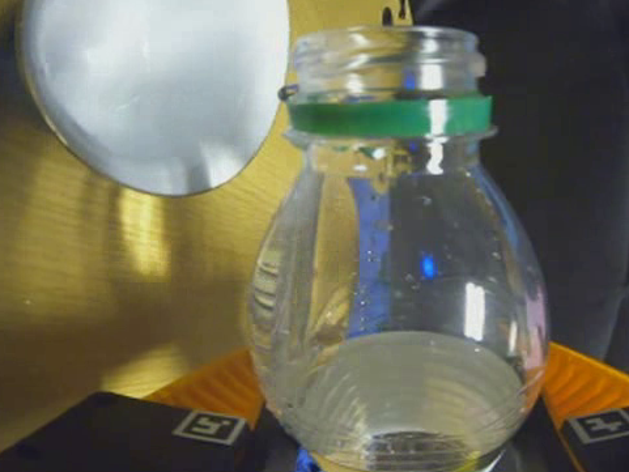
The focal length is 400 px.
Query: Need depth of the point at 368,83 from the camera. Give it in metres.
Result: 0.066 metres.
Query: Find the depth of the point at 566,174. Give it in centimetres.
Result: 34.1 centimetres.
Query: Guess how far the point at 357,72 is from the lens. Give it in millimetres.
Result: 65 millimetres.
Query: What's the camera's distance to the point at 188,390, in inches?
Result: 4.0 inches.
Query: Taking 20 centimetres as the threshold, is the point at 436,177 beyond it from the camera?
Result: Nope.
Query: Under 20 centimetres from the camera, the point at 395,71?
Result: Yep.
